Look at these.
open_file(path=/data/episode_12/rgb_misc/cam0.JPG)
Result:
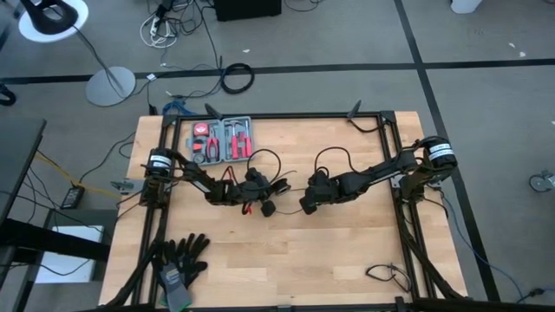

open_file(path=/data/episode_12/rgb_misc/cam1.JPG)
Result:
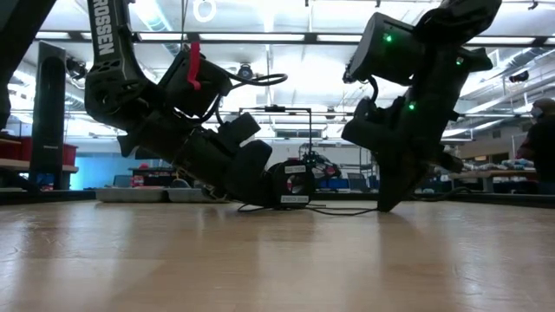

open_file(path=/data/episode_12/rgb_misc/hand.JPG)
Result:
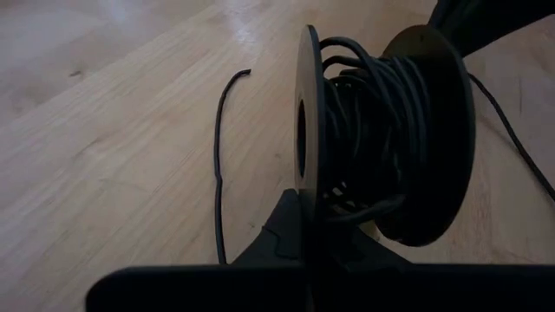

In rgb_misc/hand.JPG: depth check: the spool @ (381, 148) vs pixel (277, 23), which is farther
pixel (277, 23)
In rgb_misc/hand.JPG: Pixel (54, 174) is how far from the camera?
approximately 4.7 in
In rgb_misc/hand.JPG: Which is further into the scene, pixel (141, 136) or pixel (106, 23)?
pixel (106, 23)
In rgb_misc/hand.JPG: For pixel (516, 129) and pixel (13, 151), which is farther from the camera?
pixel (516, 129)
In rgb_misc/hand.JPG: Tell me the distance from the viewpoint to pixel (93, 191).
approximately 4.5 in
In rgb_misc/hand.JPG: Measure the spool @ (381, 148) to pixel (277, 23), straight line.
approximately 7.0 in
